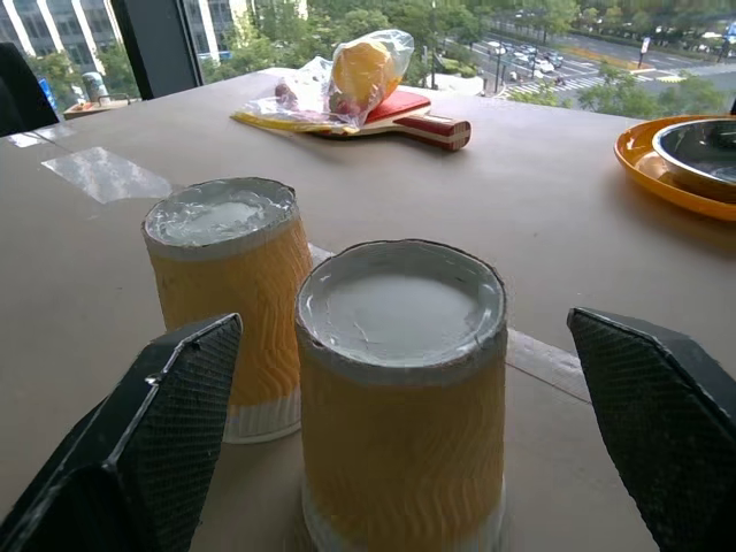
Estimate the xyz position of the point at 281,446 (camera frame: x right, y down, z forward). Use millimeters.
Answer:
(-32, 70, 184)

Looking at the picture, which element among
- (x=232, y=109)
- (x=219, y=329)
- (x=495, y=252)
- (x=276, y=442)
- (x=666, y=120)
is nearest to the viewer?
(x=219, y=329)

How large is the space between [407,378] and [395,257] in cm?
4.6

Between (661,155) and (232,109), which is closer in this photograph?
(661,155)

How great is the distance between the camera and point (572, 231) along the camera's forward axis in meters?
0.304

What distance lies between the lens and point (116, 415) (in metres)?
0.062

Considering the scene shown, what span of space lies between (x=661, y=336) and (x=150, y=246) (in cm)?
15.3

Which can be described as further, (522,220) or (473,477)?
(522,220)

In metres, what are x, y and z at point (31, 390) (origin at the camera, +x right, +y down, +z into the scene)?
(-0.163, 0.057, 0.223)

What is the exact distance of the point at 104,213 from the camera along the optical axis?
39.2 cm

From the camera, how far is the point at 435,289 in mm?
125

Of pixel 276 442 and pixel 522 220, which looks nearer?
pixel 276 442

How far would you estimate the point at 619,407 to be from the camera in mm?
81

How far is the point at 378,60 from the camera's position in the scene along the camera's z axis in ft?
1.697

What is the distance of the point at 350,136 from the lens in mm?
502

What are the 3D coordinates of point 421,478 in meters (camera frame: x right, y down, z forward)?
(0.015, 0.051, 0.114)

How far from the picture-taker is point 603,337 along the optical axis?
3.41 inches

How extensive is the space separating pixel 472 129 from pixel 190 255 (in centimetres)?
41.3

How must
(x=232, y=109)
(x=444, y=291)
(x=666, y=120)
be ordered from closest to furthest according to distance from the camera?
1. (x=444, y=291)
2. (x=666, y=120)
3. (x=232, y=109)

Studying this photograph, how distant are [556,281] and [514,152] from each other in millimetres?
210

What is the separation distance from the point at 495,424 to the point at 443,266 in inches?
1.79

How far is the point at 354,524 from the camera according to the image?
0.126 meters

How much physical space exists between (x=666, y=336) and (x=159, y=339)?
85 mm
